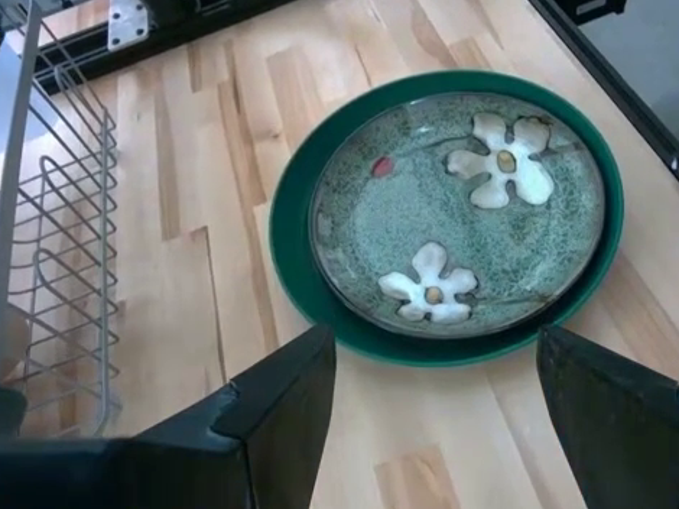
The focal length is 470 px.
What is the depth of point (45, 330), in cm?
39.2
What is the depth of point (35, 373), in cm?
36.4
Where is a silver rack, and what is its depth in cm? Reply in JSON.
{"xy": [42, 258], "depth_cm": 43.0}
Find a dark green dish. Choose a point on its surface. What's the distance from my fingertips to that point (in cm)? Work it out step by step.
Where the fingertips would meet: pixel (439, 343), depth ~ 11.0 cm
Dark green dish: pixel (373, 341), depth ~ 29.9 cm
Ahead = object depth - fingertip depth = 29.9 - 11.0 = 18.9 cm
Right of the fingertips ~ -2.4 cm
Down from the fingertips ~ 3.2 cm
Straight-line distance = sqrt(ahead**2 + right**2 + down**2) = sqrt(18.9**2 + (-2.4)**2 + 3.2**2) = 19.3 cm
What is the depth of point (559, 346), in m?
0.09
